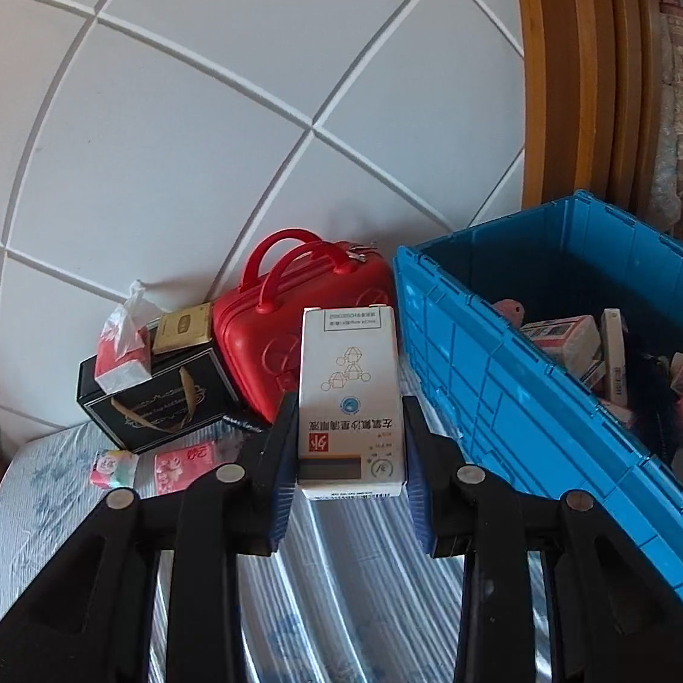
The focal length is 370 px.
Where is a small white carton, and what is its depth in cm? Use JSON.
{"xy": [352, 418], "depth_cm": 10.5}
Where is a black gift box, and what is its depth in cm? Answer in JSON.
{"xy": [159, 401], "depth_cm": 57.2}
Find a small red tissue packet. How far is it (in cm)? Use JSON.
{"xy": [175, 469], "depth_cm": 52.4}
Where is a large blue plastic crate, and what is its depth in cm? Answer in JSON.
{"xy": [575, 255], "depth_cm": 60.1}
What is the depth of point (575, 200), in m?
0.563
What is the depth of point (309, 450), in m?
0.102
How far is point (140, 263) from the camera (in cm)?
57.4
